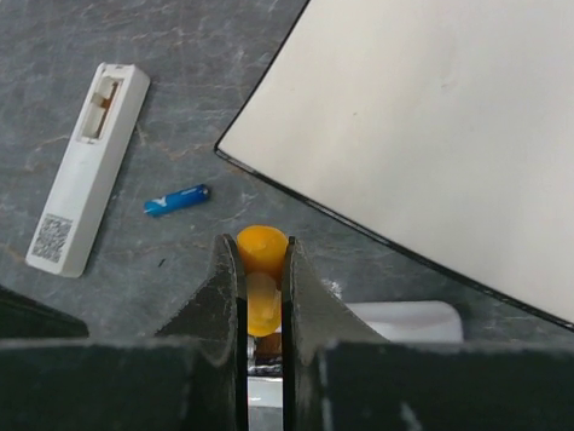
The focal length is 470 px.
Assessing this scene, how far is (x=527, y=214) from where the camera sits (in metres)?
0.216

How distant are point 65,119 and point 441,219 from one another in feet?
0.939

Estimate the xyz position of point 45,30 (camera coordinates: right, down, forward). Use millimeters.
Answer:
(-210, -160, 394)

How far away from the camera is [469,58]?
246 mm

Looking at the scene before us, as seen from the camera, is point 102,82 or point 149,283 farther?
point 102,82

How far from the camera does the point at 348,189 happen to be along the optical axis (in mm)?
247

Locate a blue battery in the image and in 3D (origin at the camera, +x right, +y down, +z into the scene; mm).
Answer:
[177, 199], at (-67, -10, 288)

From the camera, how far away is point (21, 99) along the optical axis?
0.381 metres

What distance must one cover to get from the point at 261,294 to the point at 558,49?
198 mm

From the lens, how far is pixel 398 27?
0.264 meters

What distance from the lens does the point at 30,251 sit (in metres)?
0.306

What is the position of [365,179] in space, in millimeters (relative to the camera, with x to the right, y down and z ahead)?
(41, -19, 246)

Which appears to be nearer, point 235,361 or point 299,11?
point 235,361

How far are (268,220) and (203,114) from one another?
9.0cm

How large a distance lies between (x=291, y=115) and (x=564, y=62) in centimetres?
14.0

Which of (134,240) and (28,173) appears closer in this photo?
(134,240)

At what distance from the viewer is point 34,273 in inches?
12.87

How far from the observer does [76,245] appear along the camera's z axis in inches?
11.79
